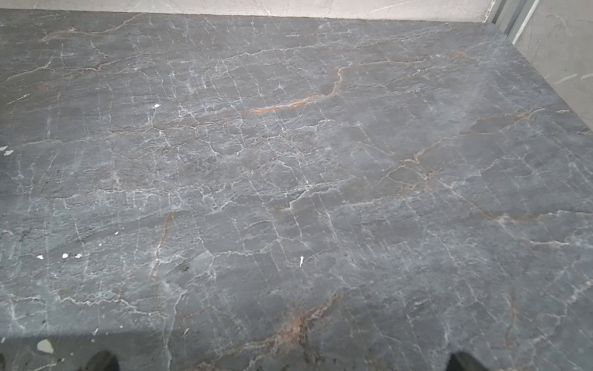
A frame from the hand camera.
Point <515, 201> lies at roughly 24 centimeters from the camera.
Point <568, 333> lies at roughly 19 centimeters from the camera.
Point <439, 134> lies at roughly 28 centimeters from the camera.
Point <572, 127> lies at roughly 30 centimeters from the camera.
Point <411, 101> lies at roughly 31 centimeters from the camera.
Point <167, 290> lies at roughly 18 centimeters from the camera.
